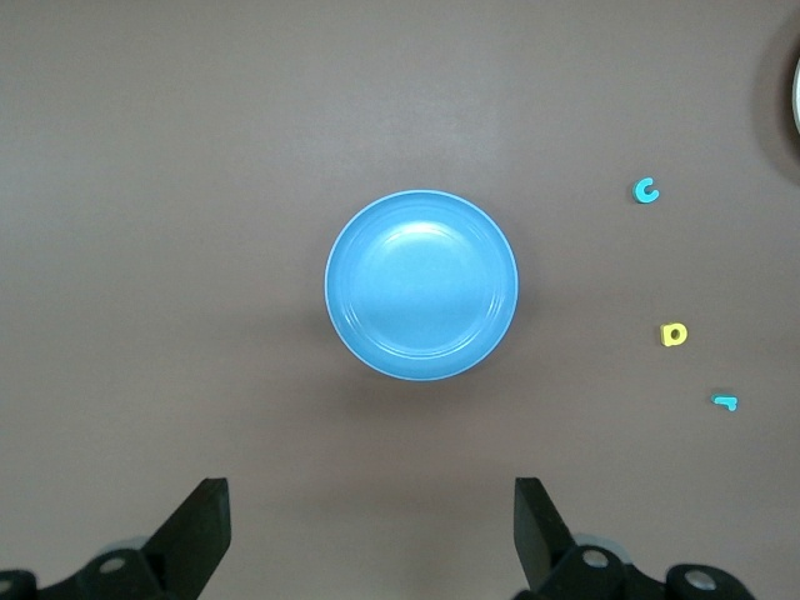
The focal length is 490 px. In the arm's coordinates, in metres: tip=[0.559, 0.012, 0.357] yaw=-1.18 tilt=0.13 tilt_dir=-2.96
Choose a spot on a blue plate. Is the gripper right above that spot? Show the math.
Blue plate: at (420, 274)
Spot straight below the gripper: (403, 291)
Error right in the image ≈ 0.018 m
Error up in the image ≈ 0.018 m
Image right, in the arm's axes = (cos(yaw), sin(yaw)) = (cos(-1.18), sin(-1.18)) = (0.381, -0.925)
Image up, in the arm's axes = (-sin(yaw), cos(yaw)) = (0.925, 0.381)
Move = error right × image right + error up × image up = 0.018 × (0.381, -0.925) + 0.018 × (0.925, 0.381) = (0.024, -0.010) m
Goal = tip + move = (0.559, 0.012) + (0.024, -0.010) = (0.583, 0.002) m
Distance to move = √(0.024² + (-0.010)²) = 0.026 m
Lined up (within 0.02 m)? 0.026 ≥ 0.02, so no
